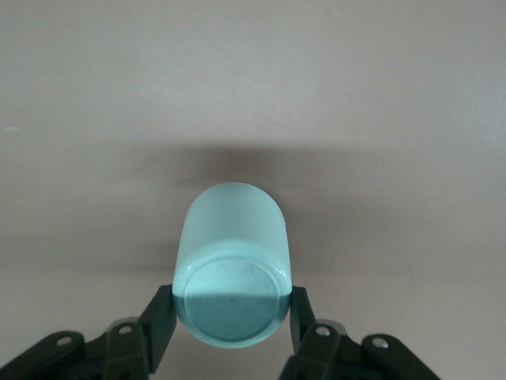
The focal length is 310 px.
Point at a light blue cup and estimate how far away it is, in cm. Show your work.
Pixel: (232, 277)
Edge pixels: (175, 265), (289, 265)
Apparent size = 289 − 175 = 114 px
Real size ≈ 5.4 cm
Distance = focal length × real size ÷ apparent size = 310 × 5.4 ÷ 114 = 14.7 cm
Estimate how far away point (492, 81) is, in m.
0.237
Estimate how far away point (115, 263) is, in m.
0.254
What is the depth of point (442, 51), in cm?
23.0
